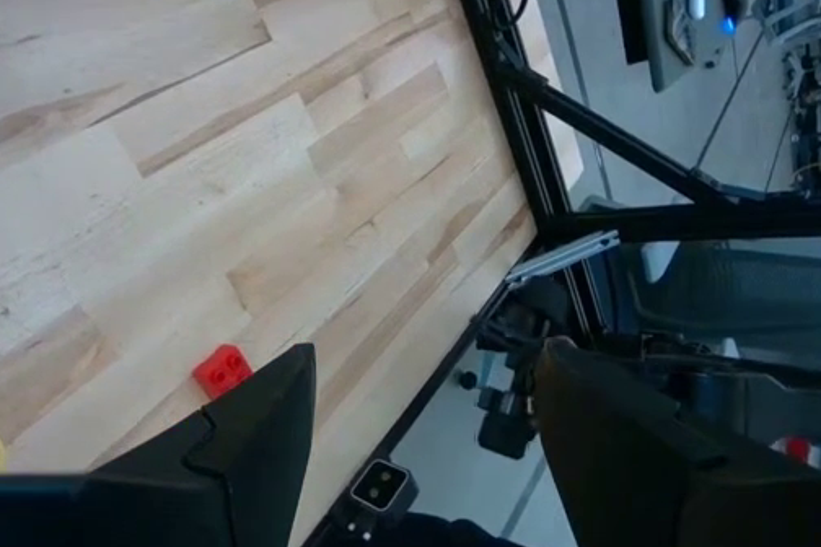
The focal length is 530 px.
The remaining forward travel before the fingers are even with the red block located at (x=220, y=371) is 23 cm.
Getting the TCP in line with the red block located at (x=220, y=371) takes 12 cm left and 14 cm down.
